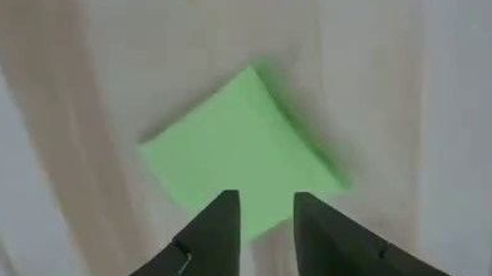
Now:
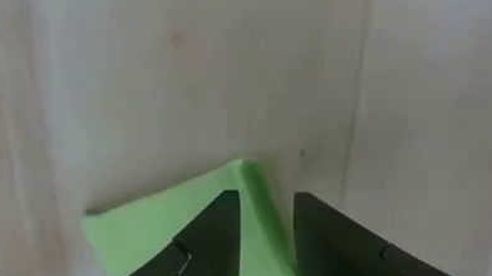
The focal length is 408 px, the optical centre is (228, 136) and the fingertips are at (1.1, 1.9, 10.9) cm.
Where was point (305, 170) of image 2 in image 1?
[296, 63]
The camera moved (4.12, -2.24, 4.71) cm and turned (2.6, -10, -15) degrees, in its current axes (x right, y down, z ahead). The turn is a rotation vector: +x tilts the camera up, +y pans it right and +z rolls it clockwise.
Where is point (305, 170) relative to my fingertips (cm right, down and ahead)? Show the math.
Same point in image 1: (296, 63)
Lens distortion: small
With the camera's turn undone = (296, 63) rotated by (-2.6, 10, 15) degrees = (386, 109)
Shift in x = 386 - 305 = 81 px
Pixels from centre = 386 - 228 = 158 px
Depth = (focal length * move right - pixels from centre * move ahead) / shift = (408 * 4.12 - 158 * 4.71) / 81 = (1680.96 - 744.18) / 81 = 936.78 / 81 = 11.6 cm
Right of the camera = (x - centre x) * depth / focal length = (305 - 228) * 11.6 / 408 = 2.2 cm
Down from the camera = (y - centre y) * depth / focal length = (170 - 136) * 11.6 / 408 = 1.0 cm
From the fingertips = (right, down, depth) - fingertips = (2.2, 1.0, 11.6) - (1.1, 1.9, 10.9) = (1.1, -0.9, 0.7) cm
Between the fingers? maybe
